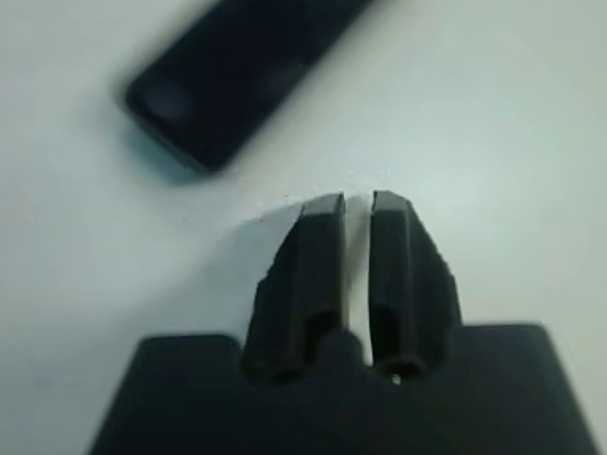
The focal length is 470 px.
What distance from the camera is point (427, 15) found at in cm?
13.8

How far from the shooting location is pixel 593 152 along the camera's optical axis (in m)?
0.150

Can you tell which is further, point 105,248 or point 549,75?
point 549,75

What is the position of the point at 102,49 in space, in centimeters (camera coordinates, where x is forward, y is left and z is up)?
(12.0, 4.9, 4.3)

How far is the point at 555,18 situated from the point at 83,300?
16.3 cm

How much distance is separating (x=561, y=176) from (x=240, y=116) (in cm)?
10.7

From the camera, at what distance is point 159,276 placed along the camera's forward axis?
0.400 feet

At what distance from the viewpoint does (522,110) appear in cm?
14.4

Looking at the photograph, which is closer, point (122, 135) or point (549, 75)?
point (122, 135)

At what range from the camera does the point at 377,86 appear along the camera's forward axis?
0.441 feet

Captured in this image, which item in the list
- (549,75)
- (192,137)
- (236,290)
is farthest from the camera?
(549,75)

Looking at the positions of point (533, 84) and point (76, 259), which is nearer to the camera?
point (76, 259)

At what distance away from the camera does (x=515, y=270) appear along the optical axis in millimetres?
143

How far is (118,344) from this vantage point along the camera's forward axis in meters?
0.119

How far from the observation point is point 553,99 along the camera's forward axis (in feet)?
0.481

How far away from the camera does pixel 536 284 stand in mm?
144

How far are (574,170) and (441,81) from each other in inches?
2.18

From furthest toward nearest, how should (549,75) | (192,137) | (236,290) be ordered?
(549,75)
(236,290)
(192,137)

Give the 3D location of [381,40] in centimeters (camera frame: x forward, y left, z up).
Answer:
(13.5, -2.3, 5.5)

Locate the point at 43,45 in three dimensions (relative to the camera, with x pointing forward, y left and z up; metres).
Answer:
(0.117, 0.061, 0.043)

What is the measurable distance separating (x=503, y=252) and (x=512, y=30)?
71mm

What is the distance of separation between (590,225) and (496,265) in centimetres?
3.9
